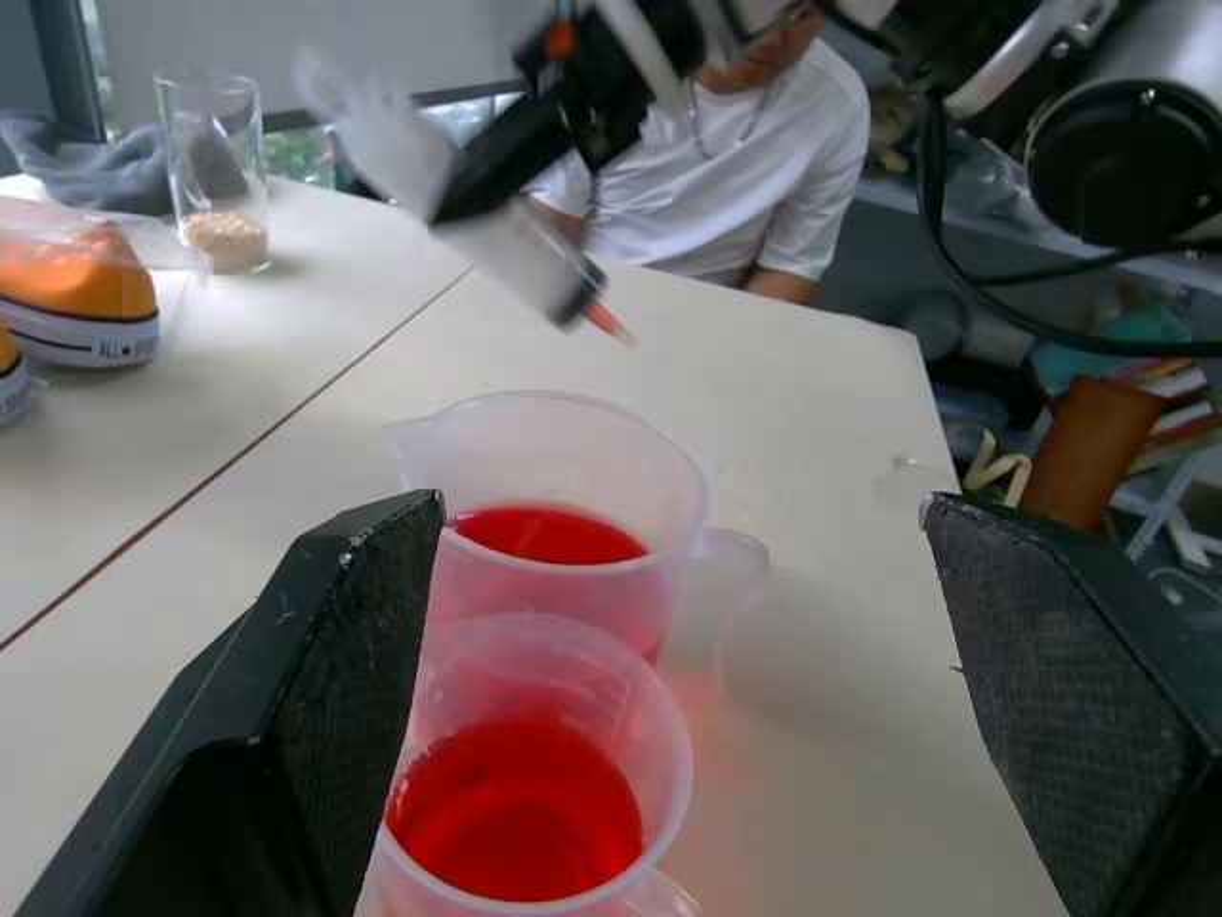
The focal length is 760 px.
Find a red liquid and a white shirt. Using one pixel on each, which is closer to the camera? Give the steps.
Red liquid: pixel (510, 810), depth ≈ 21.5 cm
White shirt: pixel (766, 205), depth ≈ 94.5 cm
Comparison: 21.5 < 94.5
Closer: red liquid
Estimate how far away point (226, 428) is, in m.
0.39
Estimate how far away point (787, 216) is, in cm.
96.7
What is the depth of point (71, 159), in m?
0.58
